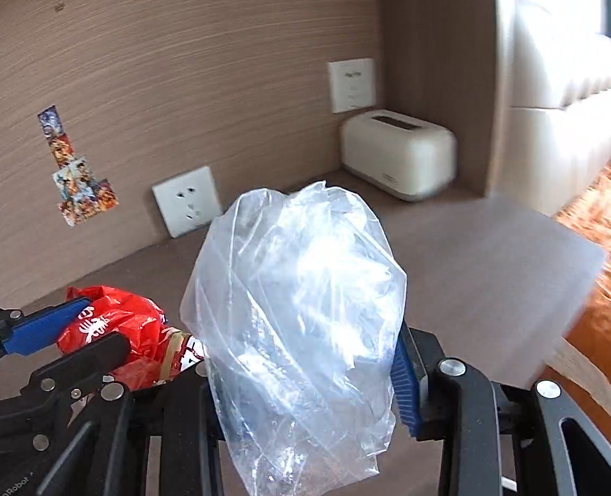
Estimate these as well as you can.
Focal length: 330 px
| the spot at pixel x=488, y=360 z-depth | 238mm |
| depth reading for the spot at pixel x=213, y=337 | 82mm |
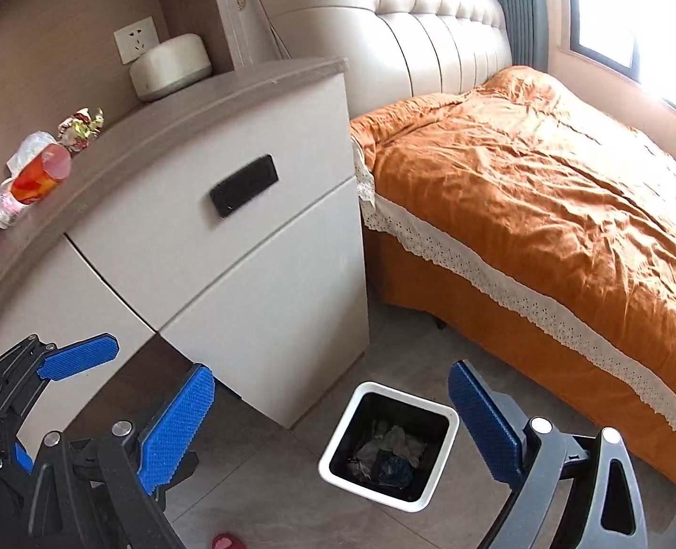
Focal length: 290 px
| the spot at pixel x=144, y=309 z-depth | 239mm |
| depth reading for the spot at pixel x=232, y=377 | 396mm |
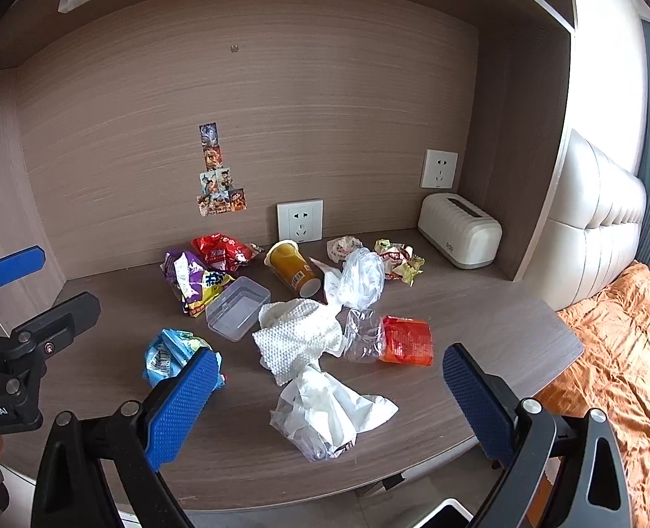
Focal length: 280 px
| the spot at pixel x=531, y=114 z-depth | 331mm |
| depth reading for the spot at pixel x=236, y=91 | 357mm |
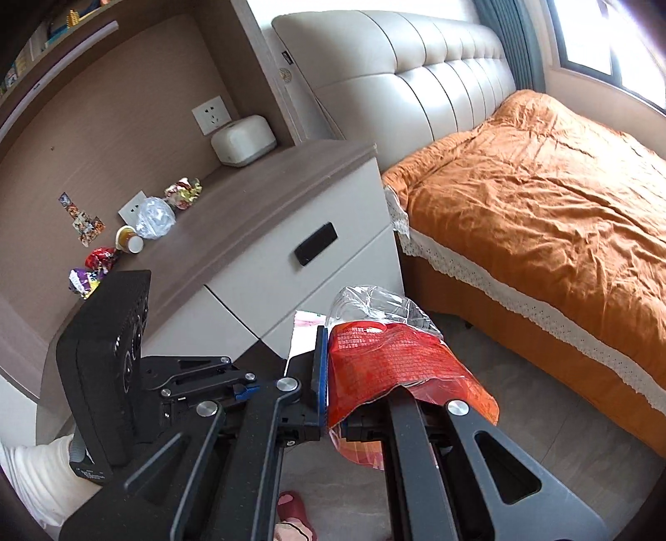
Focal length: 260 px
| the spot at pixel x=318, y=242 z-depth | 388mm |
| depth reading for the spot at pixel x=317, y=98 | 585mm |
